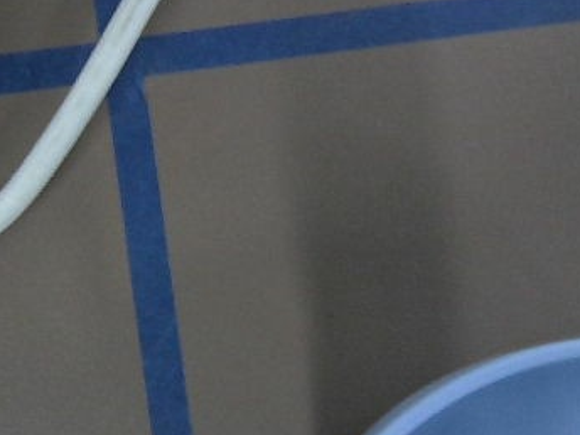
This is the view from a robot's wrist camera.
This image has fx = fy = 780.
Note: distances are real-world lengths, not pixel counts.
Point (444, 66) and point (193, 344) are 10 cm apart.
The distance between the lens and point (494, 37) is 20 cm.
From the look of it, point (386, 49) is 20 cm from the camera.
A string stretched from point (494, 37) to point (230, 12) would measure 7 cm.
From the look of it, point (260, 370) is 20 cm from the camera.
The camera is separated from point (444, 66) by 20 cm.
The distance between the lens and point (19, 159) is 19 cm.
